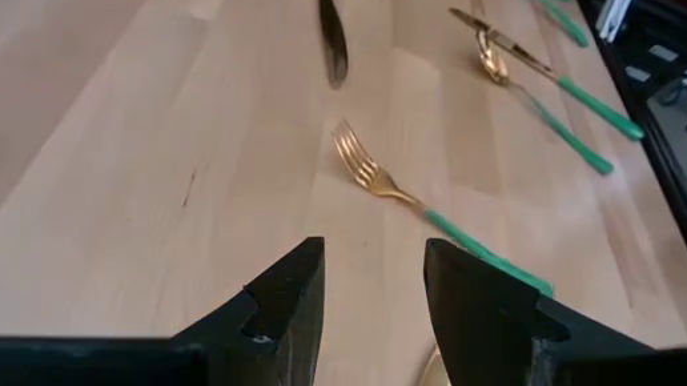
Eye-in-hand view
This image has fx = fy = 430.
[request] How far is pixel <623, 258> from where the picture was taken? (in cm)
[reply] 33.3 cm
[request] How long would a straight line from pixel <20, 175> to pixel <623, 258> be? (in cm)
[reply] 39.2 cm
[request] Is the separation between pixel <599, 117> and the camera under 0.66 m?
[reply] yes
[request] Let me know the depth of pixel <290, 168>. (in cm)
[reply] 25.7 cm
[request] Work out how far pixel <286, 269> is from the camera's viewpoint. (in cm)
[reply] 8.5 cm
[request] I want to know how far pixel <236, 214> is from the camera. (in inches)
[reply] 8.9 in
